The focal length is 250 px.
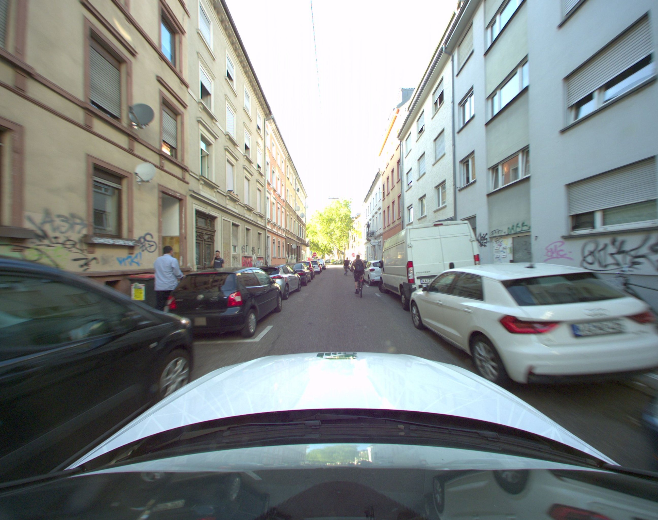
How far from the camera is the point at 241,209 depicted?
1595cm

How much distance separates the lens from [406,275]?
6973 mm

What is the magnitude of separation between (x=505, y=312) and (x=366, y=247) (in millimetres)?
43397

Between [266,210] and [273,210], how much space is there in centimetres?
364

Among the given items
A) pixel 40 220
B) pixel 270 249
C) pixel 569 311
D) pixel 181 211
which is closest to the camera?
pixel 569 311

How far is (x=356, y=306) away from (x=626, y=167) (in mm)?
6948

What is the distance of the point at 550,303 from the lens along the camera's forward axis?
2.65m

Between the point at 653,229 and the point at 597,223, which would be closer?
the point at 653,229

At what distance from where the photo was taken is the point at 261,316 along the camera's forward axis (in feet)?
19.2

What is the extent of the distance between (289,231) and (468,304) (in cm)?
3029

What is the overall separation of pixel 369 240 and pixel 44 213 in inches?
1372

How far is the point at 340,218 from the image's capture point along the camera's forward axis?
72941 millimetres

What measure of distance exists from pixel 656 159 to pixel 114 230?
1261cm

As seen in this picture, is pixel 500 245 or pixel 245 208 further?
pixel 245 208

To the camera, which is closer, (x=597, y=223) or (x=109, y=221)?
(x=597, y=223)

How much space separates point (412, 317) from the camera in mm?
5764

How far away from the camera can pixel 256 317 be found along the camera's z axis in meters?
5.58

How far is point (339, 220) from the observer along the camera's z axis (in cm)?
7470

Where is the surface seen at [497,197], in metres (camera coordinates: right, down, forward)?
(5.92, -2.19, 8.90)

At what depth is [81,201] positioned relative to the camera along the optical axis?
587 centimetres

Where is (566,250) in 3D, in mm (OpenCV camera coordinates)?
(5891, -196, 6216)

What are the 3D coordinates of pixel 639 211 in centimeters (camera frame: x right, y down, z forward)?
(608, -92, 489)

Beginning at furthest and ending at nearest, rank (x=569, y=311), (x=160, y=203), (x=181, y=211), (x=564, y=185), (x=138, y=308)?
(x=181, y=211) > (x=160, y=203) > (x=564, y=185) > (x=569, y=311) > (x=138, y=308)
